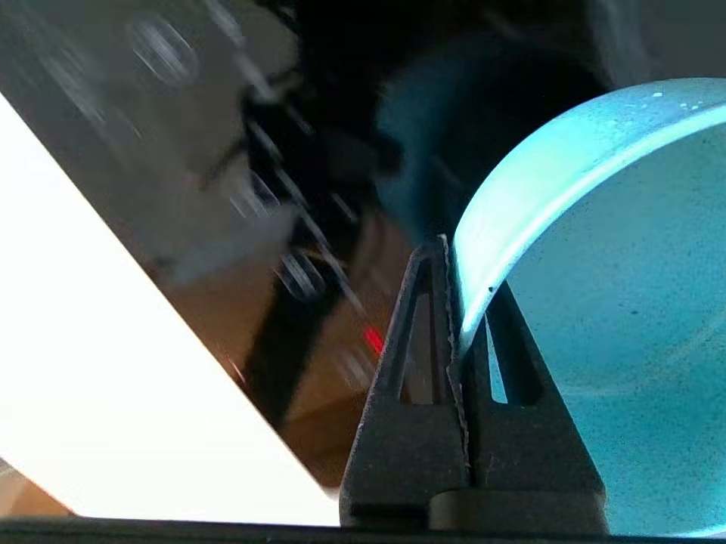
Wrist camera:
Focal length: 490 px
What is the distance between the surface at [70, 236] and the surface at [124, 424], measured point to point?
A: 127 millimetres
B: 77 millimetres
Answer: B
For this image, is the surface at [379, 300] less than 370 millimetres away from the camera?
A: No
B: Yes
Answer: B
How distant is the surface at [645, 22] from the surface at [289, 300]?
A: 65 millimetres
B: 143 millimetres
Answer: B
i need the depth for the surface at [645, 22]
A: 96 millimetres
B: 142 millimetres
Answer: B
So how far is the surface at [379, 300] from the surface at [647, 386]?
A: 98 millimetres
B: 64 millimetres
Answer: A
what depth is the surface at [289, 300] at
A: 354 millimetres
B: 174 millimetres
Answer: B
